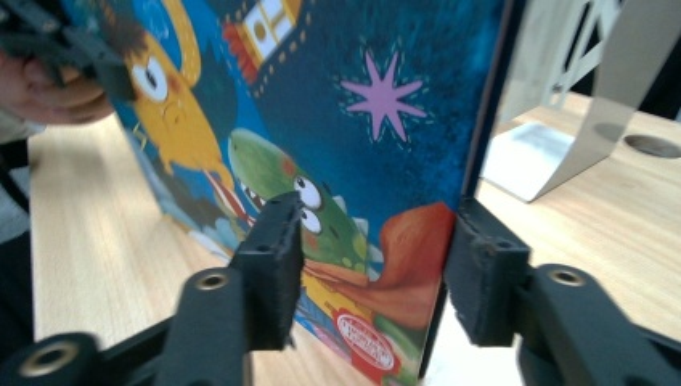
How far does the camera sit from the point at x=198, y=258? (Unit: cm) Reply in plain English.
It's about 23.7 centimeters away.
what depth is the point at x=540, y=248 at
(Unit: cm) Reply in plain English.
About 23.9 centimeters.
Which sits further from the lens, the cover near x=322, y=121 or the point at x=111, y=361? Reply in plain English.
The cover near x=322, y=121 is more distant.
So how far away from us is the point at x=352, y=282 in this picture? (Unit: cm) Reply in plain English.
It's roughly 13.0 centimeters from the lens.
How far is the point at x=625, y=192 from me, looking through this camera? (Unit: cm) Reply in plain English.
Around 29.0 centimeters.
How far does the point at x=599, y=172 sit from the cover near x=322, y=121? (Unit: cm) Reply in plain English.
About 32.7 centimeters apart.
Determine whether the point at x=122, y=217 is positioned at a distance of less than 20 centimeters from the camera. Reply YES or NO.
NO
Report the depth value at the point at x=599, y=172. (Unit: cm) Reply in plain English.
Close to 31.4 centimeters.
